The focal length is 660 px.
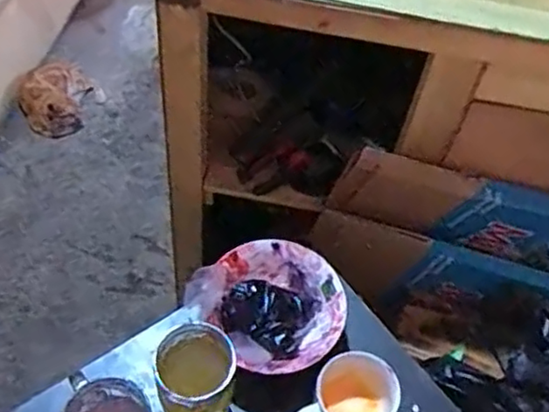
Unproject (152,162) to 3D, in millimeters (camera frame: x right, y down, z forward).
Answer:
(-345, -124, 1859)

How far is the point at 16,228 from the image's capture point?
1.797 m

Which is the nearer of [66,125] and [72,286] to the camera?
[72,286]

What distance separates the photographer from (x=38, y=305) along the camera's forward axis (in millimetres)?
1586

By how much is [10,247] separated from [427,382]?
4.359 feet

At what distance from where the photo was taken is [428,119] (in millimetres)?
728

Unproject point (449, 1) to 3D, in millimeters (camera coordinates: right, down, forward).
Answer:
(174, -203, 649)

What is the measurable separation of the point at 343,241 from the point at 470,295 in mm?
185

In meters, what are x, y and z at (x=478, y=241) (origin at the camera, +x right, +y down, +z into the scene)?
(0.263, 0.046, 0.850)

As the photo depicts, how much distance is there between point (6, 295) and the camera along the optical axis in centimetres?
162.0

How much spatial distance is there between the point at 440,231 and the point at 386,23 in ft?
0.978

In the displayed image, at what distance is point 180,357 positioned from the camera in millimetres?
628

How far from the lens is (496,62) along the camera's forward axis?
25.79 inches

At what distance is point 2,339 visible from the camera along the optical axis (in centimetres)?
155.0

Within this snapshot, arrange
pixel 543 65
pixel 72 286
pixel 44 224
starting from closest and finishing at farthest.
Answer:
pixel 543 65 < pixel 72 286 < pixel 44 224

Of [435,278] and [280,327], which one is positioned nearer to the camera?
[280,327]

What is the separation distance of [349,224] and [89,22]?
1.694 m

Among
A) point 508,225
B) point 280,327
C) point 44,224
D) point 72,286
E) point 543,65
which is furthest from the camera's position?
point 44,224

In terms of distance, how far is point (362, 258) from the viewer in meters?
0.890

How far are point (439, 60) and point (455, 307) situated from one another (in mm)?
378

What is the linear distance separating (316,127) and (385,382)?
39.7 centimetres

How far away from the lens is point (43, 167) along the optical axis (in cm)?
187.8
